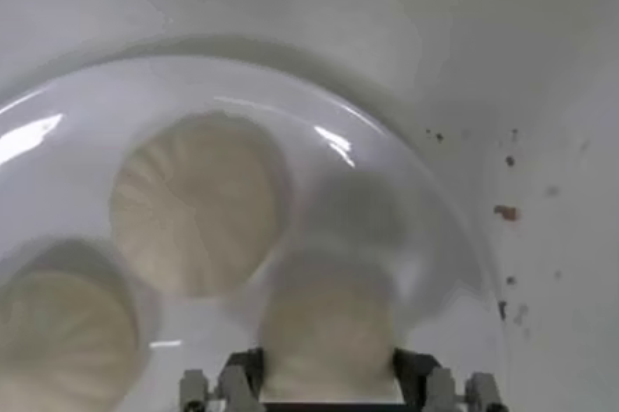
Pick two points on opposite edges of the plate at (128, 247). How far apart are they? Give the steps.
Physical size ≈ 16.7 cm
Opposite edges: (75, 73), (175, 400)
Apparent size = √((175 − 75)² + (400 − 73)²) = 342 px
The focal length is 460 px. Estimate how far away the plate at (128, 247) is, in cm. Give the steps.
Distance from the camera = focal length × physical size / apparent size = 460 × 16.7 / 342 = 22.5 cm
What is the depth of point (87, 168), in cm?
22.8
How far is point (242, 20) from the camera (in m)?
0.246
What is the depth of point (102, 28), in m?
0.239
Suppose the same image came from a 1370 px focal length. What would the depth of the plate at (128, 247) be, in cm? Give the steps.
Distance from the camera = focal length × physical size / apparent size = 1370 × 16.7 / 342 = 66.9 cm
